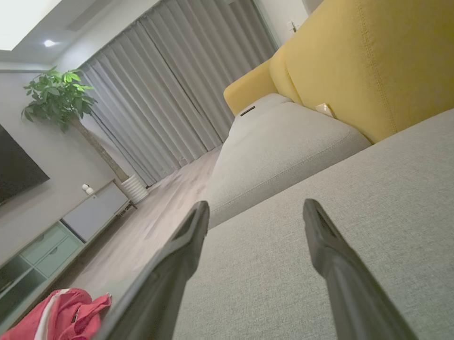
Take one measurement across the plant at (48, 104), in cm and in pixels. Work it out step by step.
True span ≈ 75.9 cm
Endpoints: (28, 119), (82, 82)
Span in the image = sqrt((82 - 28)^2 + (119 - 82)^2) = 65 px
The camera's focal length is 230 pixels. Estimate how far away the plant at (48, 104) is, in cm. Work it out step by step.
Depth = focal length * true span / span in the image = 230 * 75.9 / 65 = 268.6 cm
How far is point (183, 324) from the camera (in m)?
0.290
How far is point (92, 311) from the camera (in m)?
0.411
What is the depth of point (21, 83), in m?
2.738
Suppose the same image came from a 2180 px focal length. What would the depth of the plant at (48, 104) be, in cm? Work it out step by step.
Depth = focal length * true span / span in the image = 2180 * 75.9 / 65 = 2545.6 cm
